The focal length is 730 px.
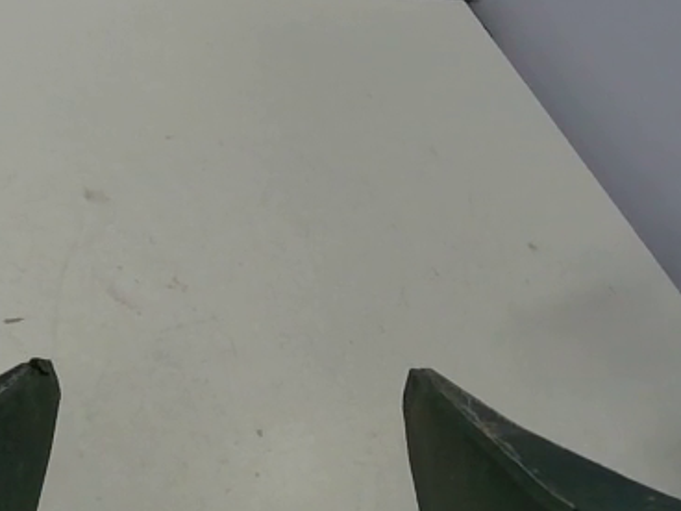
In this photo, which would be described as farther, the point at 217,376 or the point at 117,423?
the point at 217,376

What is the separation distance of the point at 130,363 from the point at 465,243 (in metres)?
0.372

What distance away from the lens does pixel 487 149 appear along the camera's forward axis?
2.778 feet

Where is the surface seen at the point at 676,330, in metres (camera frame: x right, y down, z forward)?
(0.356, 0.081, 0.819)

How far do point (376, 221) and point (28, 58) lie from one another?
1.111 feet

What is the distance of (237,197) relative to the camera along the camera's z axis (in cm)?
62.3

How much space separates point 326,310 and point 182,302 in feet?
0.407

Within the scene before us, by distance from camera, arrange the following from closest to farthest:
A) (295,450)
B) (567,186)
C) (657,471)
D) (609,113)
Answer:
1. (295,450)
2. (657,471)
3. (567,186)
4. (609,113)

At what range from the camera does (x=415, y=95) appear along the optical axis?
0.842m

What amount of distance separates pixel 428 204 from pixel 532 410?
0.723 ft

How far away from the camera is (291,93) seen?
0.738 metres

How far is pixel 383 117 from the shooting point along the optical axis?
0.789 m

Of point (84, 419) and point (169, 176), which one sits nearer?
point (84, 419)

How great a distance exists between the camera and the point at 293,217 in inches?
25.20

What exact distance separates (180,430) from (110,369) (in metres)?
0.063

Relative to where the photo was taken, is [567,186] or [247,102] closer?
[247,102]

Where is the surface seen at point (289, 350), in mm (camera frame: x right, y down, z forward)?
(-40, 73, 557)

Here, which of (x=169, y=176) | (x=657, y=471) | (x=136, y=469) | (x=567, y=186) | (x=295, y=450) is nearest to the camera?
(x=136, y=469)

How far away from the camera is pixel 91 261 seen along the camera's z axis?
1.691 ft

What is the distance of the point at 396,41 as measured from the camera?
34.95 inches

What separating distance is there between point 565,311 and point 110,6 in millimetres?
532

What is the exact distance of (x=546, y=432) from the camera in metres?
0.638

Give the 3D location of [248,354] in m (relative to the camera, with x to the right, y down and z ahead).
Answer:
(-0.068, 0.074, 0.536)
